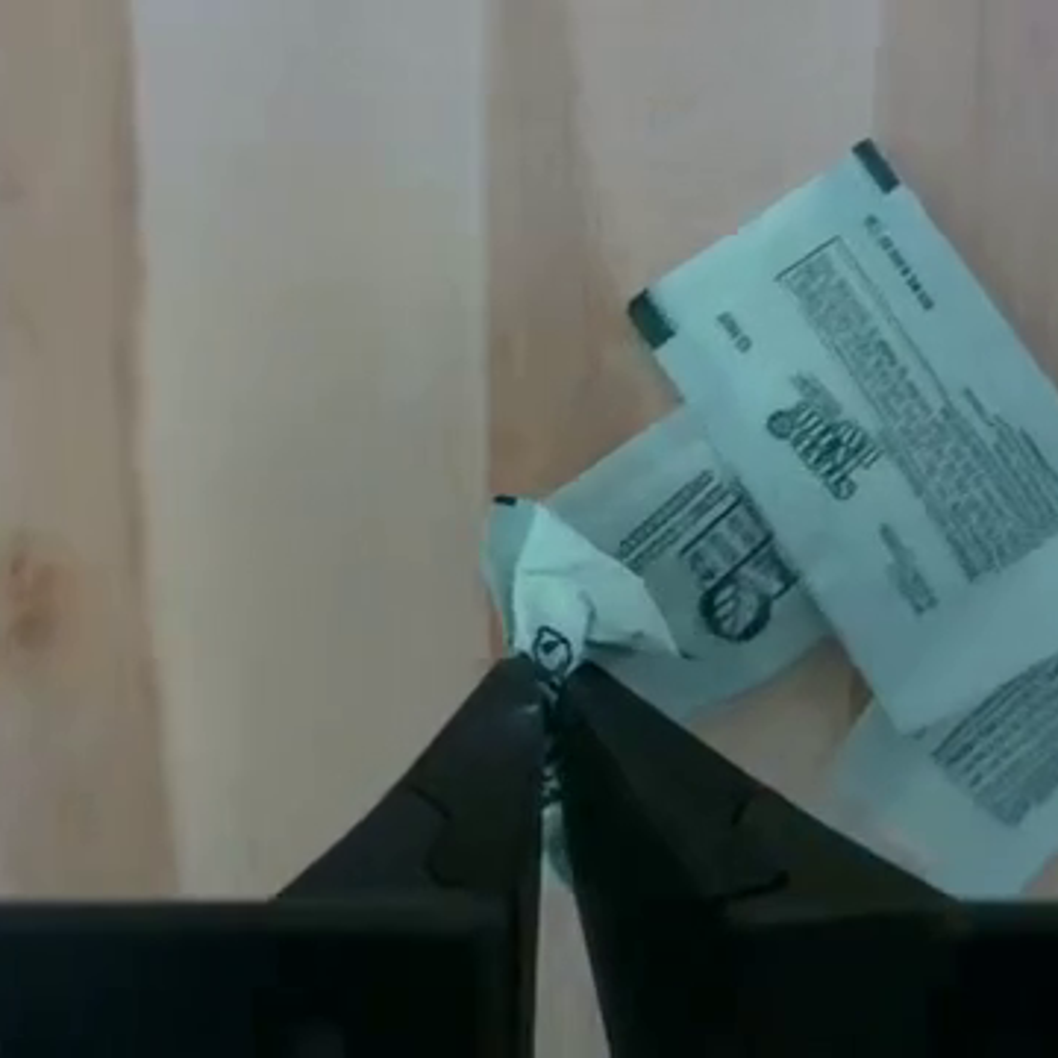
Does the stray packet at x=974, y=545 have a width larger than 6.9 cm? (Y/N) N
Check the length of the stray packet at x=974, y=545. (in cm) 6.2 cm
